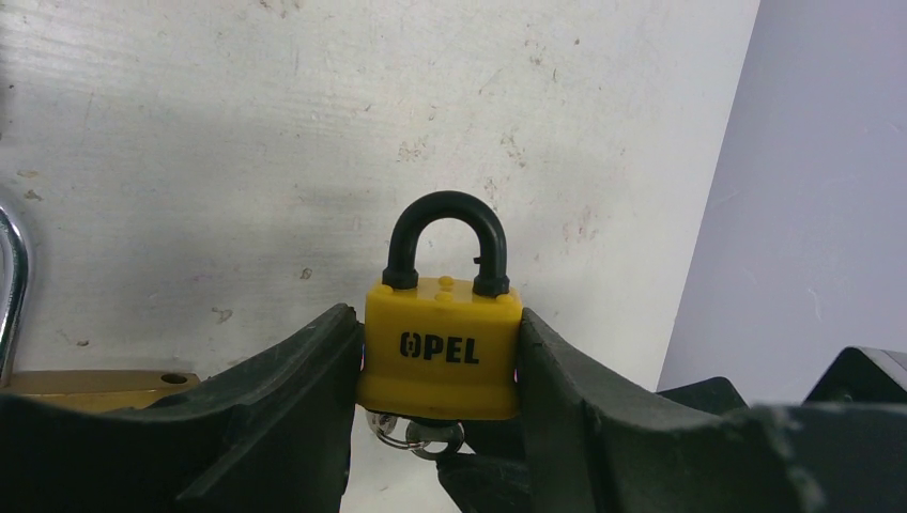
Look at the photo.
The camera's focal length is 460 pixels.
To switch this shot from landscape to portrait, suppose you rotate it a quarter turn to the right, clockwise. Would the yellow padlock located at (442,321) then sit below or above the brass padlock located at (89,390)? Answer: below
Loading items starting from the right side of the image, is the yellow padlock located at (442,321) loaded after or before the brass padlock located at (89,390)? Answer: before
